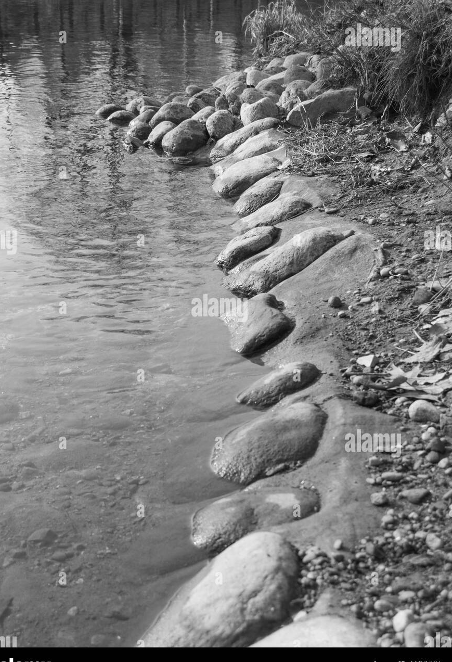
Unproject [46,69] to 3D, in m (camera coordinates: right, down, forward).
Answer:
(-4.58, -6.67, 17.97)

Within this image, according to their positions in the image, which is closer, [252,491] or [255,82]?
[252,491]

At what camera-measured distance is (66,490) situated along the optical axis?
4450 millimetres

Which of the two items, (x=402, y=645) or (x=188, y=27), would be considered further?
(x=188, y=27)

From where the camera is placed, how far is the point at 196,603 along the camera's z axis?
134 inches

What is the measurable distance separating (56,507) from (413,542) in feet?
6.99

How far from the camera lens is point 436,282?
565cm

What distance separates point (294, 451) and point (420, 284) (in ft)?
6.92

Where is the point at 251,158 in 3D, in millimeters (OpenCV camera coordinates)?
(362, -2440, 10017)

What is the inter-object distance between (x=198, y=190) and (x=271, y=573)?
25.0 feet

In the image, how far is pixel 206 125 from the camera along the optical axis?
40.3 ft

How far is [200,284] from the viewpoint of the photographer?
23.9ft

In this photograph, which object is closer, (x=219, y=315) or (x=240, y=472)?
(x=240, y=472)

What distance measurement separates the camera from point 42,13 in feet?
89.7

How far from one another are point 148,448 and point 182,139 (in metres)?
8.13

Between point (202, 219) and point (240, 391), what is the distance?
4104mm

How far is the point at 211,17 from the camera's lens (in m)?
27.0

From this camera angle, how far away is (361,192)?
778 centimetres

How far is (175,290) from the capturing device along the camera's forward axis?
7168mm

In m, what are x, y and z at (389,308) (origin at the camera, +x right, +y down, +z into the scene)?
(1.31, -0.18, 5.65)

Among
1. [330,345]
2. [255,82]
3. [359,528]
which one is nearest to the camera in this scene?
[359,528]

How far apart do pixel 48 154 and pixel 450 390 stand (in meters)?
8.97
